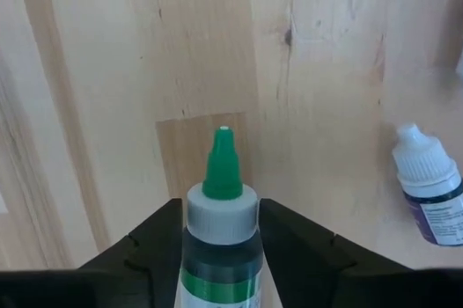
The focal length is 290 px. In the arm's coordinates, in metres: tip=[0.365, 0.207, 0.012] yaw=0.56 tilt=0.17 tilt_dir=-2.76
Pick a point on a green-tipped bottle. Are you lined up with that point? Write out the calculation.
Green-tipped bottle: pixel (221, 219)
Going straight down, the gripper lands at: (221, 208)
Gap right in the picture ≈ 0.002 m
Gap up in the picture ≈ 0.003 m
Picture right, in the arm's axes = (cos(yaw), sin(yaw)) = (cos(0.56), sin(0.56)) = (0.847, 0.531)
Picture up, in the arm's axes = (-sin(yaw), cos(yaw)) = (-0.531, 0.847)
Move = gap right · picture right + gap up · picture up = 0.002 · (0.847, 0.531) + 0.003 · (-0.531, 0.847) = (0.000, 0.004) m
Target = tip + move = (0.365, 0.207) + (0.000, 0.004) = (0.365, 0.211) m
Distance to move = √(0.000² + 0.004²) = 0.004 m
Lined up (within 0.02 m)? 0.004 < 0.02, so yes
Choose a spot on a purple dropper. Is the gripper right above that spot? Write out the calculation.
Purple dropper: pixel (432, 190)
Going straight down, the gripper lands at: (221, 208)
Gap right in the picture ≈ 0.074 m
Gap up in the picture ≈ 0.011 m
Picture right, in the arm's axes = (cos(yaw), sin(yaw)) = (cos(0.56), sin(0.56)) = (0.847, 0.531)
Picture up, in the arm's axes = (-sin(yaw), cos(yaw)) = (-0.531, 0.847)
Move = gap right · picture right + gap up · picture up = 0.074 · (0.847, 0.531) + 0.011 · (-0.531, 0.847) = (0.057, 0.049) m
Target = tip + move = (0.365, 0.207) + (0.057, 0.049) = (0.422, 0.256) m
Distance to move = √(0.057² + 0.049²) = 0.075 m
Lined up (within 0.02 m)? 0.075 ≥ 0.02, so no
